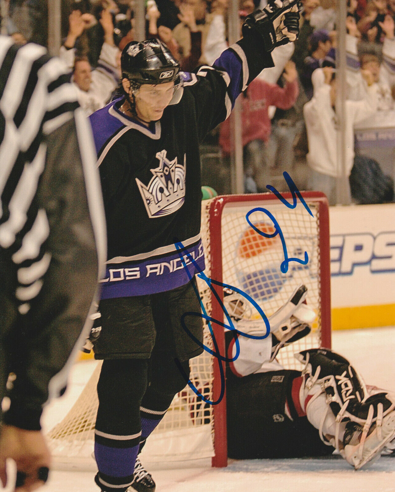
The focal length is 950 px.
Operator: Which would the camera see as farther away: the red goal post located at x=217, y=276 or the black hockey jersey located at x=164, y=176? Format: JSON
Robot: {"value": "red goal post"}
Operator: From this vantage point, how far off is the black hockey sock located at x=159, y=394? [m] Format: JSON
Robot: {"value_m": 3.9}
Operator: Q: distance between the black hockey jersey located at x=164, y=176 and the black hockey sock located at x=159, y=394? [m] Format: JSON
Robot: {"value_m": 0.9}
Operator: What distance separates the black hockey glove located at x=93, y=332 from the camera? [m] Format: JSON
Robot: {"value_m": 3.5}
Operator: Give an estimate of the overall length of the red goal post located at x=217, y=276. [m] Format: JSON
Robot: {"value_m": 1.3}
